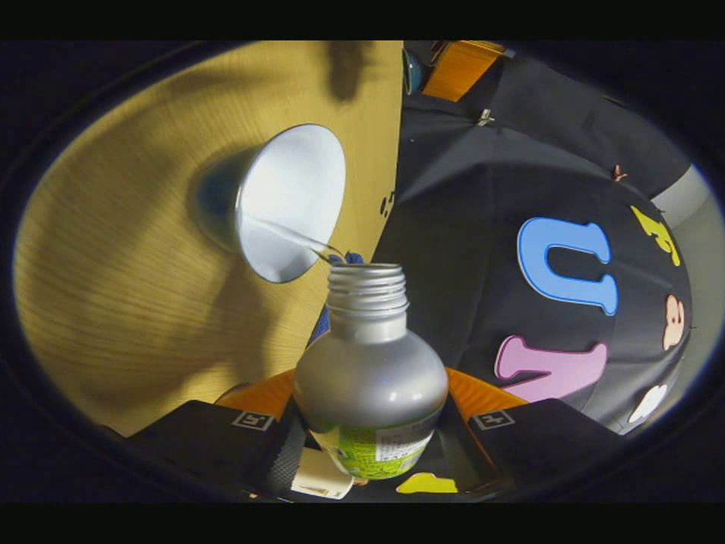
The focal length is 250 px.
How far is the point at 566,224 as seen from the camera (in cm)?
51.8

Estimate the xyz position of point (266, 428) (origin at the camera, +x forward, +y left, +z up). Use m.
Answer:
(0.065, 0.034, -0.061)

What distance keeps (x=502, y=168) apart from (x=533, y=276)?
1.216 ft

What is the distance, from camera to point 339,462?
94mm

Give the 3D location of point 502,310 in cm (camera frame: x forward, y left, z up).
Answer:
(51.8, -33.4, -9.6)

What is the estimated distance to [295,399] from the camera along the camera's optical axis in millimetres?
93

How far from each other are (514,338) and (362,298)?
0.523 metres

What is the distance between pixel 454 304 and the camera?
587 millimetres

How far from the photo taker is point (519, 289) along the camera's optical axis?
0.533m

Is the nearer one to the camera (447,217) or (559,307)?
(559,307)

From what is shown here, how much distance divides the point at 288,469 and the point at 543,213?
78.5 cm

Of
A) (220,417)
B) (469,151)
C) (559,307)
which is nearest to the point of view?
(220,417)

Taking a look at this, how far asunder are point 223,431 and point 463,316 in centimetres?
58.0

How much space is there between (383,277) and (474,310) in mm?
543

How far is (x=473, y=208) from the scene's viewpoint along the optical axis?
627 millimetres

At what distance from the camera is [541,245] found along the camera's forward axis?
0.545 m

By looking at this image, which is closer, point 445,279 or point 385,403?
point 385,403

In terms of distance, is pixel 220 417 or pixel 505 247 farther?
pixel 505 247

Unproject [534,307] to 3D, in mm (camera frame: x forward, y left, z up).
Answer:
(487, -413, -85)

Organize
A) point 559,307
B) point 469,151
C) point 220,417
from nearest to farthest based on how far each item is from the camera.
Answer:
1. point 220,417
2. point 559,307
3. point 469,151

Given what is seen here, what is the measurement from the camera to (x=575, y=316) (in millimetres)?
426

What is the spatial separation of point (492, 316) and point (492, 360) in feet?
0.387

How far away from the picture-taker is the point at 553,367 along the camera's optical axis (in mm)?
381
